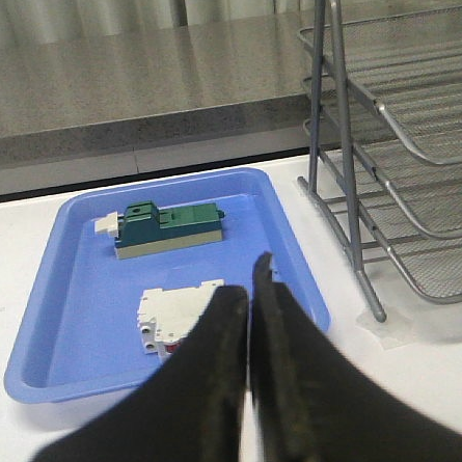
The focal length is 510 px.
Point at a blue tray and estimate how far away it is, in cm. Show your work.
Pixel: (77, 346)
Endpoints: (24, 316), (293, 235)
Apparent span = √((293 − 24)² + (316 − 235)²) = 281 px
Real span ≈ 26.7 cm
Depth = focal length × real span / apparent span = 510 × 26.7 / 281 = 48.5 cm
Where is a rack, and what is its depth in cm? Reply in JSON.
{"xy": [426, 92], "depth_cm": 49.6}
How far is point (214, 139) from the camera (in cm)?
73.4
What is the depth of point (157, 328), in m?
0.419
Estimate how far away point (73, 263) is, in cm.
56.8
